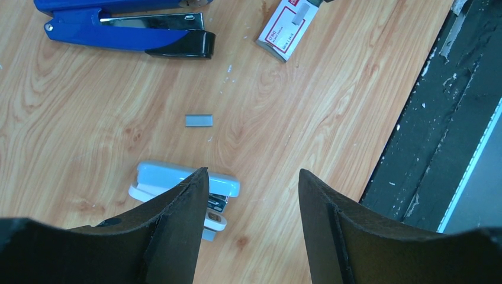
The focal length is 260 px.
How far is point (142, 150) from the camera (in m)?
0.271
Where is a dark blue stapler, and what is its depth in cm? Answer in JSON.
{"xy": [170, 35], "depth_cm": 23.9}
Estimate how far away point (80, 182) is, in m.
0.264
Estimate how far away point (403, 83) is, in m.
0.313
